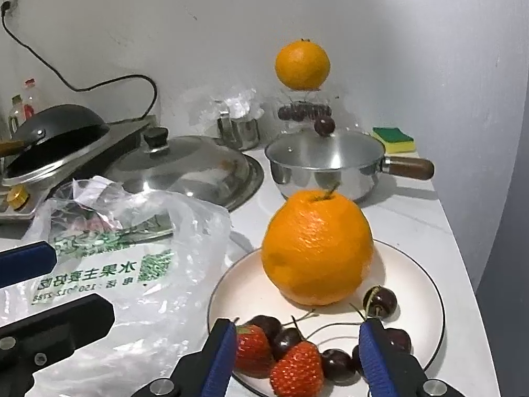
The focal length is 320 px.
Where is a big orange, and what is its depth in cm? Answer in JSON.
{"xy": [317, 246], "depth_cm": 22.8}
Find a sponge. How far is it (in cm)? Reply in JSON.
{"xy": [396, 142], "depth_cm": 57.6}
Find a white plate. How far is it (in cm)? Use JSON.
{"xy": [245, 294], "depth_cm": 28.4}
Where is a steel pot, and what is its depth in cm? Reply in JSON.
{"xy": [300, 157], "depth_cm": 45.2}
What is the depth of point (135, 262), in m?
0.35
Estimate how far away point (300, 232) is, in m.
0.23
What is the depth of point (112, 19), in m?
0.57
